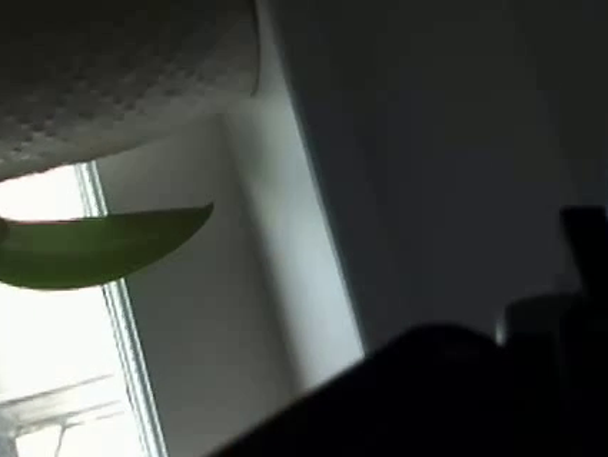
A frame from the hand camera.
Operator: What's the range from the camera to the surface at <508, 40> in millimetres?
Robot: 365 mm
Operator: Please tell me the depth of the surface at <571, 75> as seen from the camera. [millimetres]
Robot: 370 mm
Operator: Looking at this photo, what's the depth of the surface at <552, 315> in millimetres?
Robot: 137 mm
Operator: Measure the straight-line distance from the surface at <462, 272> to the surface at <45, 116>. [millimetres]
Robot: 140 mm
Operator: Compare the surface at <45, 116> with the surface at <36, 222>: which one is closer to the camera?
Robot: The surface at <45, 116>
Operator: Along the viewing direction, how far away is the surface at <462, 272> in millimetres?
Robot: 342 mm
